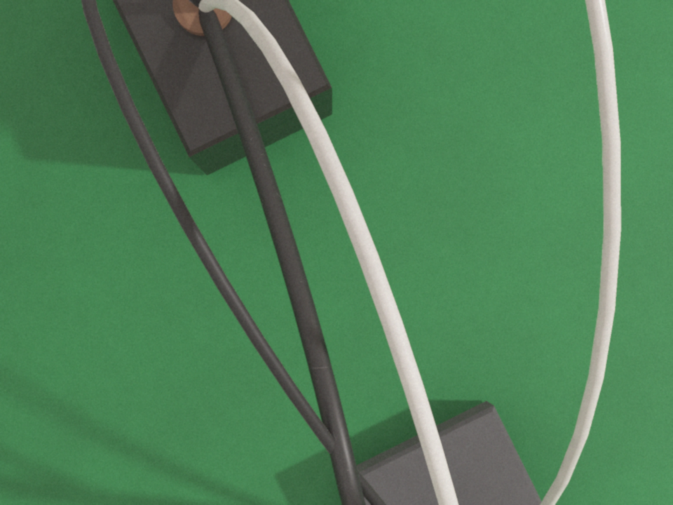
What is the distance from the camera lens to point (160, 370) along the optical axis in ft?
1.75

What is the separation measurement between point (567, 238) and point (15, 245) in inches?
11.39

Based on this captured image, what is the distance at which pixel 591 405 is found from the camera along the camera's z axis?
339 millimetres

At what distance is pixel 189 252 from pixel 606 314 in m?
0.28

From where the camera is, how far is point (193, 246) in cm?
34.1

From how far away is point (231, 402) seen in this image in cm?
53.4

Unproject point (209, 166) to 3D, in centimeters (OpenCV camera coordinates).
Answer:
(-6.4, -4.3, 51.6)

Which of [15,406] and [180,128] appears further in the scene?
[15,406]

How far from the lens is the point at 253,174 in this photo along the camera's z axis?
42.1 cm

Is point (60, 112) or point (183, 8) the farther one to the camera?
point (60, 112)

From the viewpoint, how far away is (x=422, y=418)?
0.30 meters

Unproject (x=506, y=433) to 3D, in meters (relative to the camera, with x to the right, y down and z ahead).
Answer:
(0.084, 0.089, 0.506)

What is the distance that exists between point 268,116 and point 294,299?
0.11 metres

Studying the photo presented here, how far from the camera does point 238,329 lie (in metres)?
0.54

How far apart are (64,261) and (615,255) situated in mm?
327

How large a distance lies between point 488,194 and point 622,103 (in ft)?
0.28

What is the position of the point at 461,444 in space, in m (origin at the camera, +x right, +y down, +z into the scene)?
(0.061, 0.094, 0.505)

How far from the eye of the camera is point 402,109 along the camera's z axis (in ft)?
1.78

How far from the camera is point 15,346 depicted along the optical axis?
535 mm

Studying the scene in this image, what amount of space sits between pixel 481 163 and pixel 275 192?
16.3 cm
